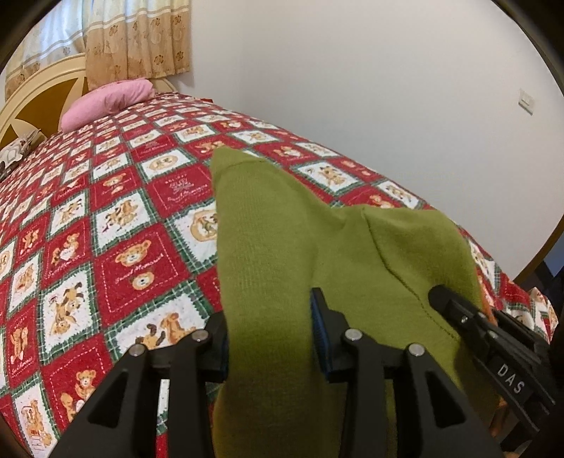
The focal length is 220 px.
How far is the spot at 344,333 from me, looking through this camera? 8 cm
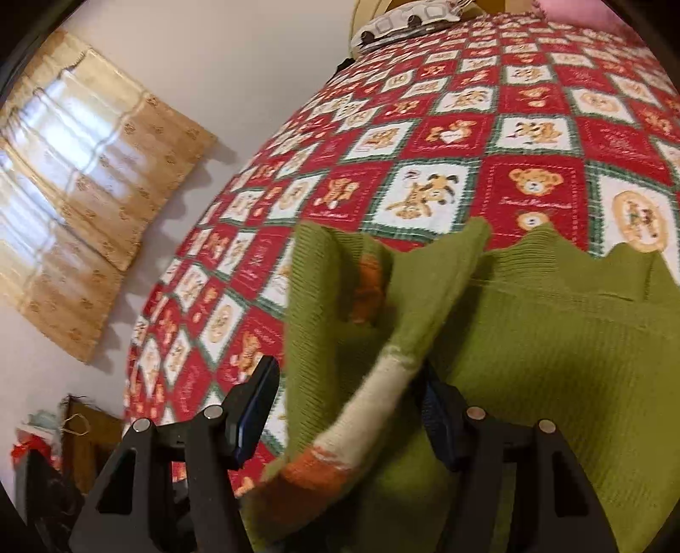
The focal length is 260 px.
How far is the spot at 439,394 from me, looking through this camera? 8 cm
